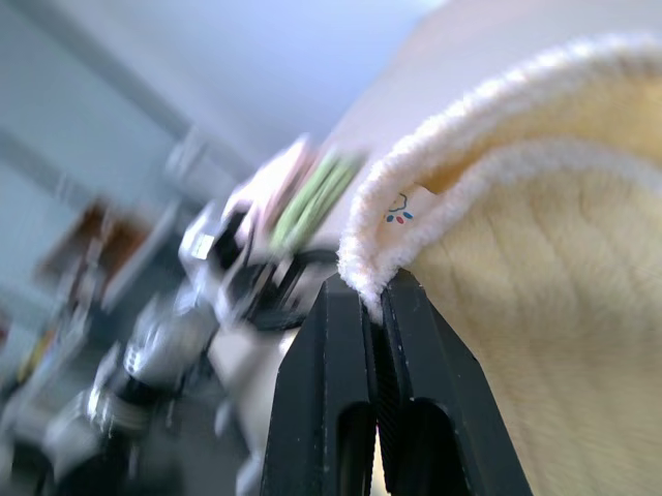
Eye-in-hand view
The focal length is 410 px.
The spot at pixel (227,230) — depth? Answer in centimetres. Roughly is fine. 33 cm
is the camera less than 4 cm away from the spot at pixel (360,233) no
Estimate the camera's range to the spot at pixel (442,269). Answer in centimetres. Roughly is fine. 10 cm
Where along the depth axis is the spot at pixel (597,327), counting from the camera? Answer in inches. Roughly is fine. 4 in
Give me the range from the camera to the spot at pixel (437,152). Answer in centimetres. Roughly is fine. 8 cm
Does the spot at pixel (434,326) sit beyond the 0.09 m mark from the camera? no
